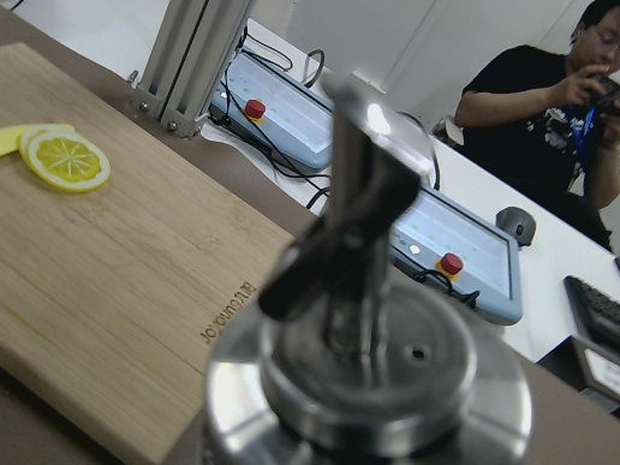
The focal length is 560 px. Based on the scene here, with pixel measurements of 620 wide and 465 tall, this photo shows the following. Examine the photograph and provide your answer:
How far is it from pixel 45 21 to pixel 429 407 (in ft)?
2.634

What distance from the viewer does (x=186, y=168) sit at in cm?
46.6

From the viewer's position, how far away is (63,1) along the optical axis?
0.825 m

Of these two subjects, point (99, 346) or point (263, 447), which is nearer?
point (263, 447)

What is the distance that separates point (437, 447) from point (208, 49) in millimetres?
397

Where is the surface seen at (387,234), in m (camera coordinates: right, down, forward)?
(0.021, 0.001, 0.149)

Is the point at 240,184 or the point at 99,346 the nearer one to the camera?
the point at 99,346

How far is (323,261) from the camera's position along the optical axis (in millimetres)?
153

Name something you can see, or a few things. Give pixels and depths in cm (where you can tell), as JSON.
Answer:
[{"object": "pourer", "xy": [367, 337], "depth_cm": 17.2}, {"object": "seated person", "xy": [559, 107]}]

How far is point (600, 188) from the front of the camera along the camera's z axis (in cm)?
162.6

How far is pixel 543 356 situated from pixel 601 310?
189 millimetres

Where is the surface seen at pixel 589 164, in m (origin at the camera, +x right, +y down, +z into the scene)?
(0.801, -0.197, 1.618)

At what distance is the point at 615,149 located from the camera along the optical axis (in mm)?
1548

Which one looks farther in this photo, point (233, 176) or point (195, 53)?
point (233, 176)

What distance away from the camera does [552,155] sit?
1610 mm

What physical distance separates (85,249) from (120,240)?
26mm

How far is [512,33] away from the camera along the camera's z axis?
6.908 ft

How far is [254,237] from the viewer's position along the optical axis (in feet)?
1.461
